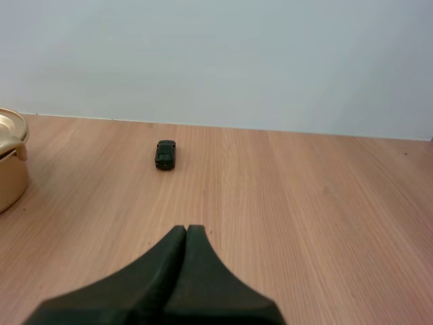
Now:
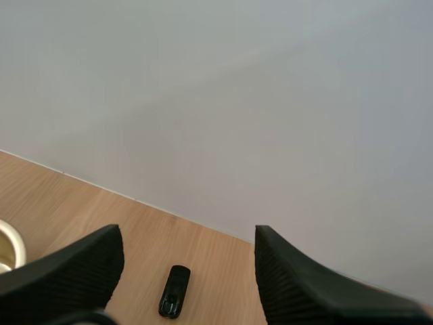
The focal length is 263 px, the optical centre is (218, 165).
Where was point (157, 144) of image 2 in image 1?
[121, 42]
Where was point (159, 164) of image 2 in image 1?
[126, 64]
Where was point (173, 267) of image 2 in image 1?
[159, 141]
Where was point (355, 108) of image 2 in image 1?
out of view
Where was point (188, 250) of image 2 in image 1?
[169, 137]
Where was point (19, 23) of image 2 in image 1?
out of view
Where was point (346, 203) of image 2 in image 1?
[280, 48]
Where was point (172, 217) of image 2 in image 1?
[149, 124]
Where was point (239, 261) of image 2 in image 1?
[215, 137]
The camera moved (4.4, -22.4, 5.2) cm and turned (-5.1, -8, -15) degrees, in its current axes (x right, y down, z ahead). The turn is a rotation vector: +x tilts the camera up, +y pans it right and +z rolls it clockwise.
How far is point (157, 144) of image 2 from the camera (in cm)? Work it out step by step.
Match in image 1: (121, 42)
Lens distortion: small
Corrected for the turn = (121, 42) rotated by (5.1, 8, 15) degrees = (195, 0)
Shift in y = 0 − 144 = -144 px
Pixels from centre = 0 − 165 = -165 px
Depth = (focal length × move down − pixels from centre × move ahead) ÷ shift = (263 × (-22.4) − (-165) × 5.2) ÷ (-144) = (-5891.2 − (-858)) ÷ (-144) = -5033.2 ÷ (-144) = 35.0 cm
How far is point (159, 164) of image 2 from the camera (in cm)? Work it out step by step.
Match in image 1: (126, 64)
Lens distortion: small
Corrected for the turn = (126, 64) rotated by (5.1, 8, 15) degrees = (194, 24)
Shift in y = 24 − 164 = -140 px
Pixels from centre = 24 − 165 = -141 px
Depth = (focal length × move down − pixels from centre × move ahead) ÷ shift = (263 × (-22.4) − (-141) × 5.2) ÷ (-140) = (-5891.2 − (-733.2)) ÷ (-140) = -5158 ÷ (-140) = 36.8 cm
